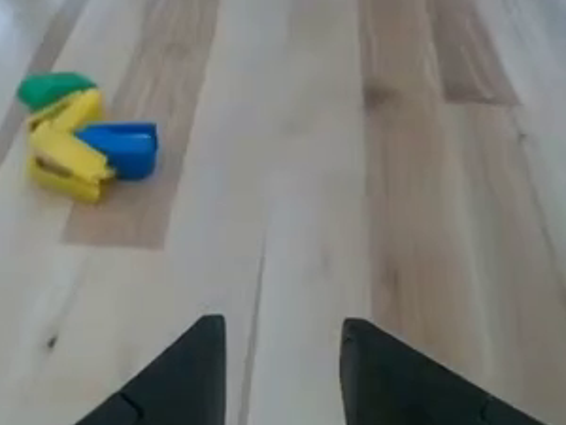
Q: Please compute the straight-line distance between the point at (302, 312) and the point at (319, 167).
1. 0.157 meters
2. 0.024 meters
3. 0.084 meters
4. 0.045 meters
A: 3. 0.084 meters
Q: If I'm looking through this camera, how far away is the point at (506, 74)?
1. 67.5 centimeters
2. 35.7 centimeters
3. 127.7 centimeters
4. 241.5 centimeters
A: 2. 35.7 centimeters
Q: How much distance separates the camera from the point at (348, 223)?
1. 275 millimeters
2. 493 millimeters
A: 1. 275 millimeters
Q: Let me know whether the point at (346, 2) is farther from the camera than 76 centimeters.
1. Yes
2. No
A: 2. No
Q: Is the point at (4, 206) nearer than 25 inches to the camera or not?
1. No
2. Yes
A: 2. Yes
